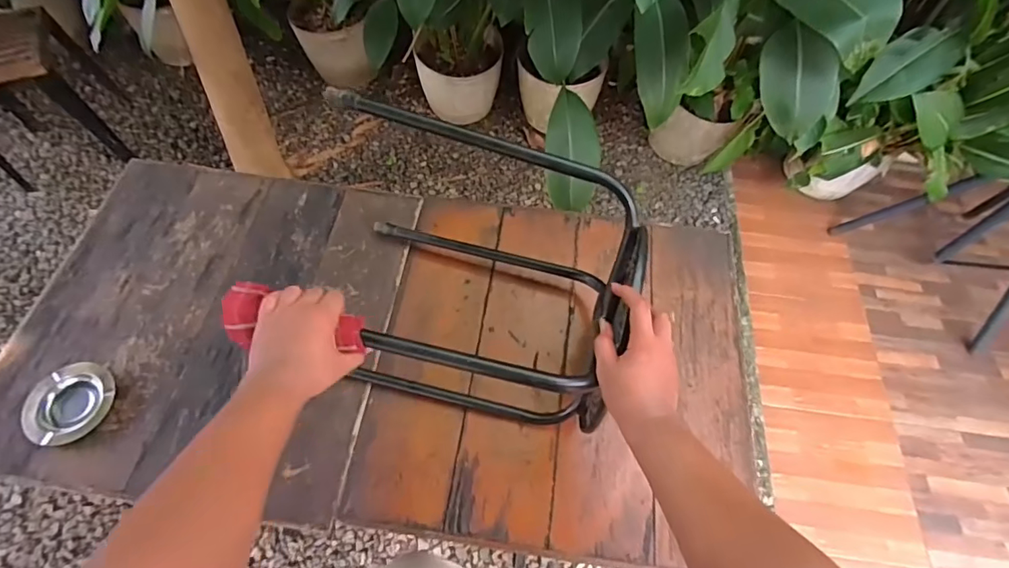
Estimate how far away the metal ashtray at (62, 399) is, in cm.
74.3
